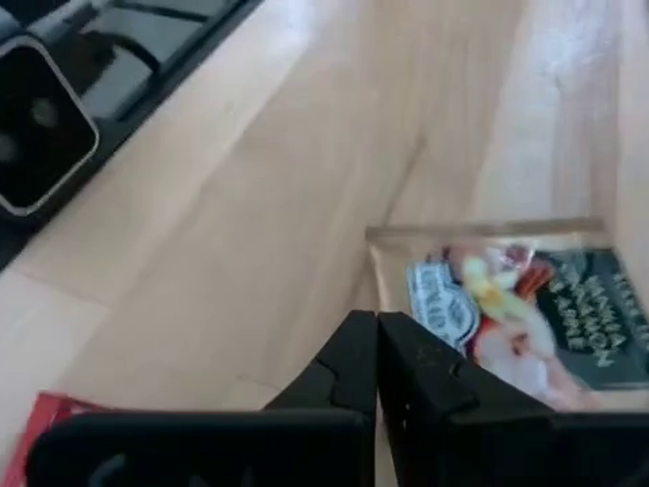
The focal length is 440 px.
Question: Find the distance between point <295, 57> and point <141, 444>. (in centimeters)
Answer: roughly 20.4 centimeters

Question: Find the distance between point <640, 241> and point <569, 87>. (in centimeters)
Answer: roughly 8.2 centimeters

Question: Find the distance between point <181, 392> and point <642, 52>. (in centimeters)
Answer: roughly 23.6 centimeters

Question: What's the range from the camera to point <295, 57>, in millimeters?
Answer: It's about 211 millimeters away.

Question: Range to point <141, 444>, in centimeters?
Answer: Estimated at 3.6 centimeters.

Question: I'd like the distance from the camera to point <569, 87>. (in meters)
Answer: 0.185 meters.

